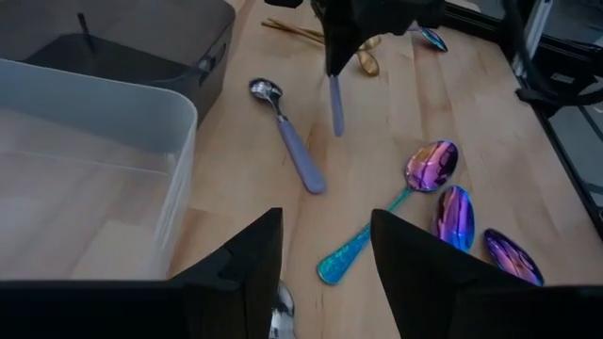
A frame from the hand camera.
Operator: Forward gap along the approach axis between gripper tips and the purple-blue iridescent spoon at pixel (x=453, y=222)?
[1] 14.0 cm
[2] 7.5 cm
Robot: 1
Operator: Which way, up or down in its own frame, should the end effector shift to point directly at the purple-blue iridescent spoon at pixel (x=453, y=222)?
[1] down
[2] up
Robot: 1
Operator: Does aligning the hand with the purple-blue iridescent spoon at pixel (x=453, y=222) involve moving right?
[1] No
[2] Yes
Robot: 2
